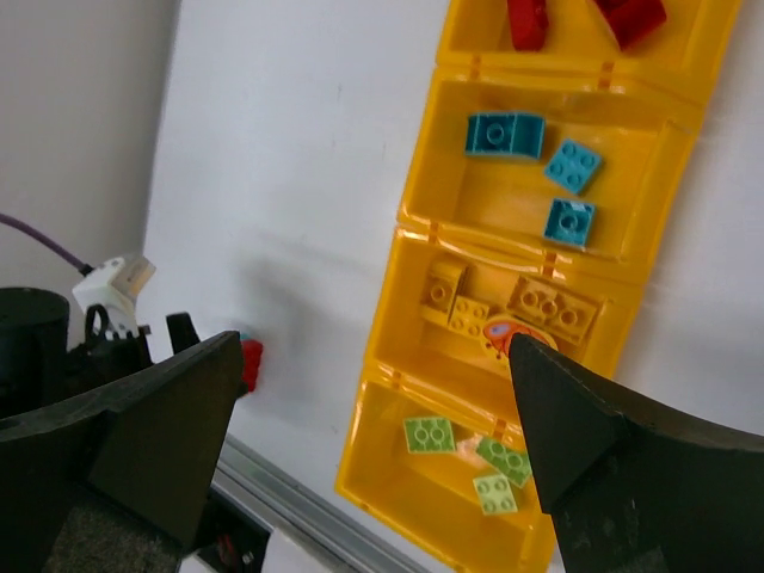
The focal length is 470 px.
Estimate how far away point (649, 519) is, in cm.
6.9
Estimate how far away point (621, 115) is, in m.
0.32
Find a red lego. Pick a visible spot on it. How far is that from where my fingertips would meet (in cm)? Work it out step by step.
Where the fingertips would meet: at (373, 343), depth ≈ 14.9 cm
Red lego: at (529, 23), depth ≈ 35.0 cm
Forward = object depth − fingertip depth = 35.0 − 14.9 = 20.1 cm
Right of the fingertips ≈ 10.9 cm
Down from the fingertips ≈ -21.5 cm
Distance = √(forward² + right² + down²) = √(20.1² + 10.9² + (-21.5)²) = 31.4 cm
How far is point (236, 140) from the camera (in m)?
0.57
